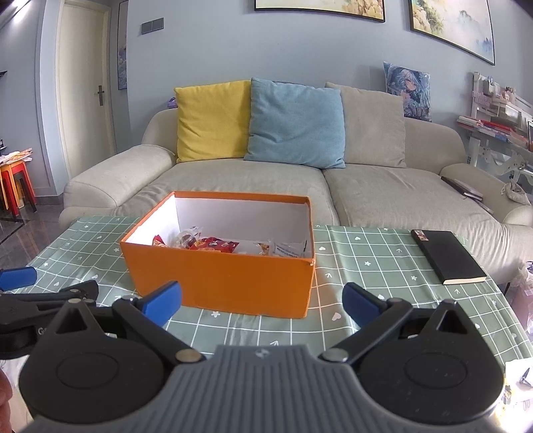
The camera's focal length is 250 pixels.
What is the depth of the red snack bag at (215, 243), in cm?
49.4
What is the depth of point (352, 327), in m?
0.331
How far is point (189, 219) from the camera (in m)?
0.540
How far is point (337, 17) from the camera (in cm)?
101.6
